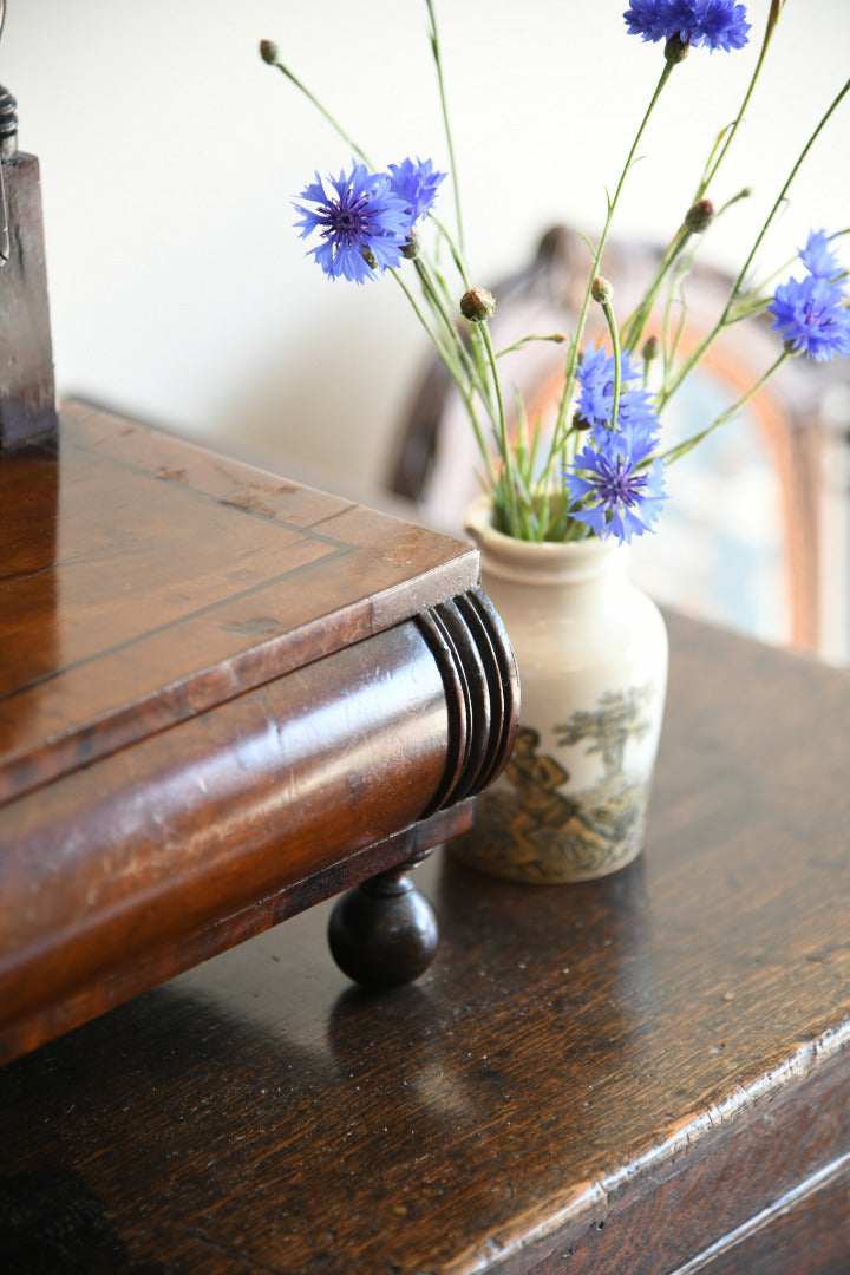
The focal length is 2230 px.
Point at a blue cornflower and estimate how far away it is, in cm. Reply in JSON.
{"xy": [355, 223], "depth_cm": 65.8}
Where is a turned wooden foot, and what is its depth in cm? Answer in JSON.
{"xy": [384, 930], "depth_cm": 70.6}
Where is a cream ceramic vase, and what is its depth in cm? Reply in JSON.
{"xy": [571, 707], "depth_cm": 74.6}
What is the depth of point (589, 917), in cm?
76.8
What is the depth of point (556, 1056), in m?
0.699
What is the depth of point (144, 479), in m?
0.708
